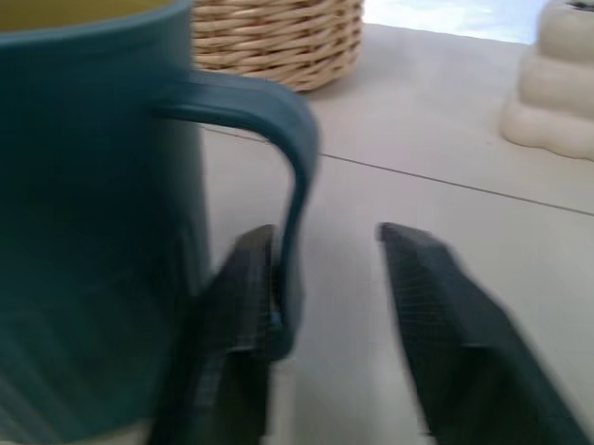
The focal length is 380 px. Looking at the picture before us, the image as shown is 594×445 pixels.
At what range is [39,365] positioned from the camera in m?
0.079

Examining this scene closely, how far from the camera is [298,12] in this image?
25.6cm

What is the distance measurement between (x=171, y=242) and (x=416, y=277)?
0.050m

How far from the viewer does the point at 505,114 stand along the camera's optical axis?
25.8 cm

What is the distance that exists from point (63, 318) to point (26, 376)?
0.064ft

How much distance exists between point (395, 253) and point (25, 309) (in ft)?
0.253

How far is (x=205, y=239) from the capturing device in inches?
3.58

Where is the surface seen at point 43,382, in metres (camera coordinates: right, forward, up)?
(-0.057, 0.082, -0.036)

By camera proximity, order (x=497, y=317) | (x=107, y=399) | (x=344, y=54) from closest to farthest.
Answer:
(x=497, y=317), (x=107, y=399), (x=344, y=54)

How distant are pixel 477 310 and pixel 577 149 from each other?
245mm

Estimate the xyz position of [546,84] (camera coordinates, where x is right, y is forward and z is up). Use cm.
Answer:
(15.9, 23.7, 8.8)

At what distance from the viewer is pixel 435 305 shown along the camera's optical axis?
0.067 meters

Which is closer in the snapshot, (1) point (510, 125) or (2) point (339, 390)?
(2) point (339, 390)

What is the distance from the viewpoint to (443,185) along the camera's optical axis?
22.8 centimetres

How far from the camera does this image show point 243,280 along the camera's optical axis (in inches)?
2.78

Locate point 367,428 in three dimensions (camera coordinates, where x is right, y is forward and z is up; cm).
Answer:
(2.1, 11.1, -6.1)

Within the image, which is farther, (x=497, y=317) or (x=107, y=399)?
(x=107, y=399)

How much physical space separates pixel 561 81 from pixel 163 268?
0.871 ft

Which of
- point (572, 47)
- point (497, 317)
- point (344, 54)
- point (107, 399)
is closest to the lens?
point (497, 317)

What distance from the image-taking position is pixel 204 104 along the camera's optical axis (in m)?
0.061

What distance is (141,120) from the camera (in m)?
0.060

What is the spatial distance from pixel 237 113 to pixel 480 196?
0.648 feet

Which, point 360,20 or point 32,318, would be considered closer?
point 32,318
